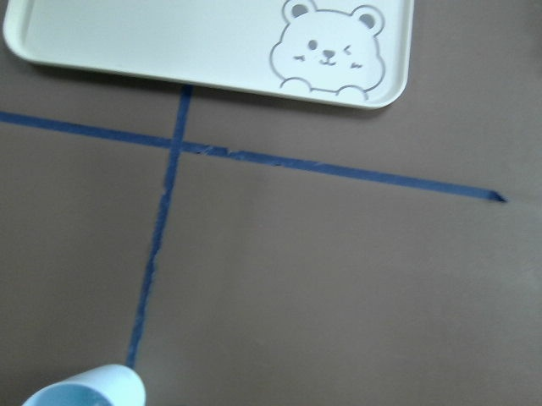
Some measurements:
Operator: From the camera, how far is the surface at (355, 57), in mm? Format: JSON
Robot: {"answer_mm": 385}
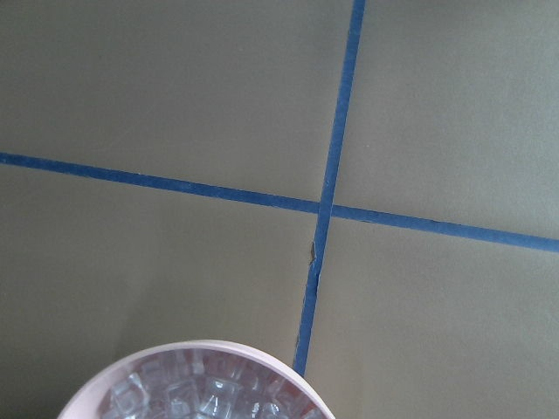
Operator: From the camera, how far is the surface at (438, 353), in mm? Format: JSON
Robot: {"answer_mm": 325}
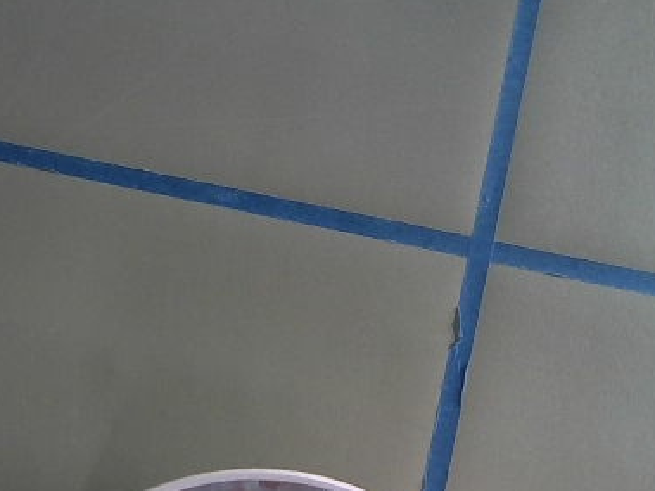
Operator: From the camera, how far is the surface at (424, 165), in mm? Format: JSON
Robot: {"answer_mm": 378}
